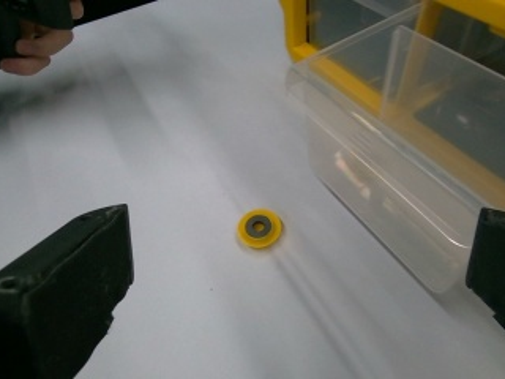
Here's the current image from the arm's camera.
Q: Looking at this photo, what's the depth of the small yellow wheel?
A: The camera is 23.5 cm from the small yellow wheel.
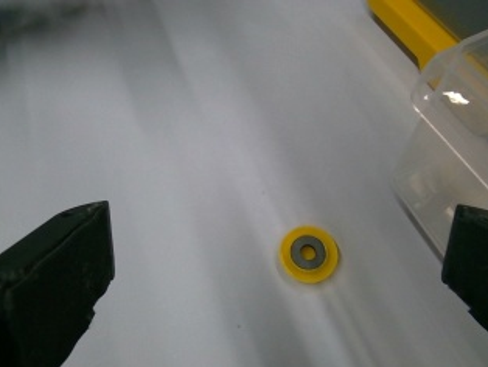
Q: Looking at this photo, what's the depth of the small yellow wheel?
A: The camera is 17.5 cm from the small yellow wheel.
